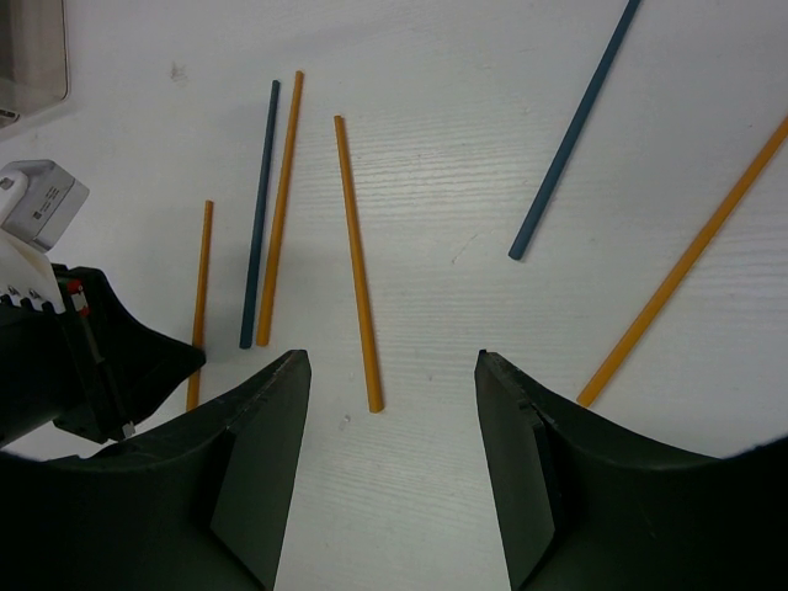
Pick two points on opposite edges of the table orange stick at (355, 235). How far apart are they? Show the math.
Real span ≈ 18.5 cm
Edges: (341, 117), (377, 411)
Span in pixels = sqrt((377 - 341)^2 + (411 - 117)^2) = 296 px
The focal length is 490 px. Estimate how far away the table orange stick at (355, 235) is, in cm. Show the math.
Depth = focal length * real span / span in pixels = 490 * 18.5 / 296 = 30.6 cm
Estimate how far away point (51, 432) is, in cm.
44.8
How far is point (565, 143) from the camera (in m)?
0.247
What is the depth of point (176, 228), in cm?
37.3
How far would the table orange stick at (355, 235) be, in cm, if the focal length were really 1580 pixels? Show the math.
Depth = focal length * real span / span in pixels = 1580 * 18.5 / 296 = 98.8 cm
